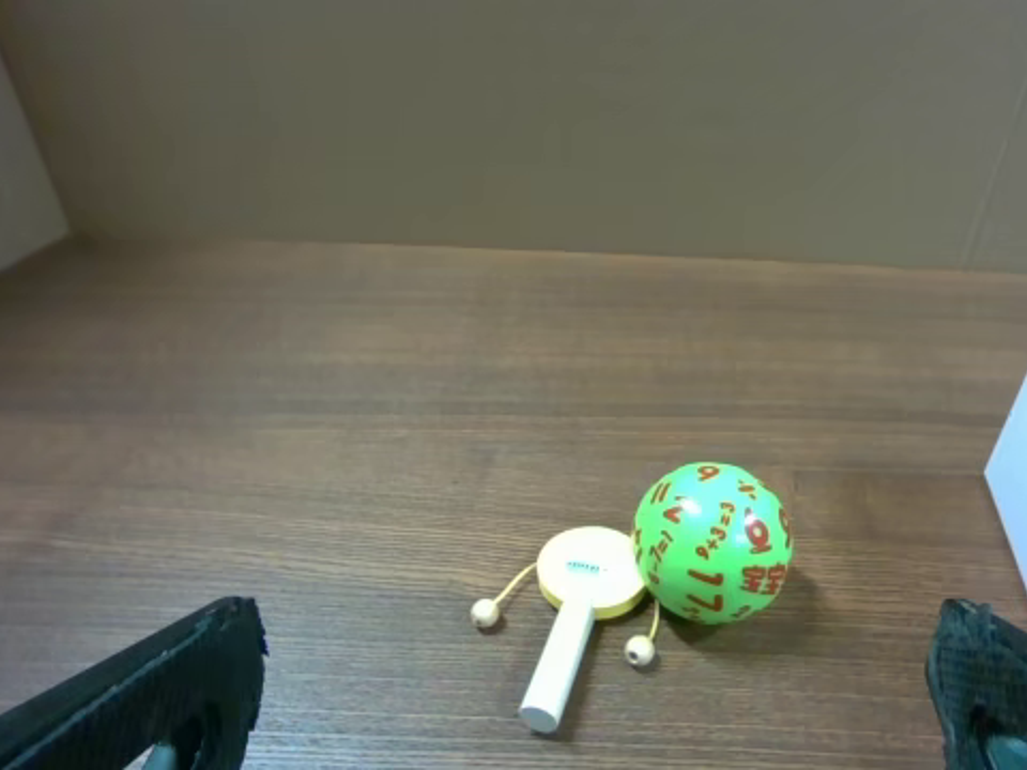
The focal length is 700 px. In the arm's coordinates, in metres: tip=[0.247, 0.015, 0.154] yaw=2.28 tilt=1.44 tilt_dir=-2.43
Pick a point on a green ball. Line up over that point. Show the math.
Green ball: pixel (711, 525)
Going straight down, the gripper lands: below the image
Gap right in the image ≈ 0.044 m
Gap up in the image ≈ 0.130 m
Image right, in the arm's axes = (cos(yaw), sin(yaw)) = (cos(2.28), sin(2.28)) = (-0.651, 0.759)
Image up, in the arm's axes = (-sin(yaw), cos(yaw)) = (-0.759, -0.651)
Move = gap right × image right + gap up × image up = 0.044 × (-0.651, 0.759) + 0.130 × (-0.759, -0.651) = (-0.127, -0.051) m
Target = tip + move = (0.247, 0.015) + (-0.127, -0.051) = (0.120, -0.036) m
Length of the move = √((-0.127)² + (-0.051)²) = 0.137 m
Lined up to begin with (within 0.02 m)? 0.137 ≥ 0.02, so no
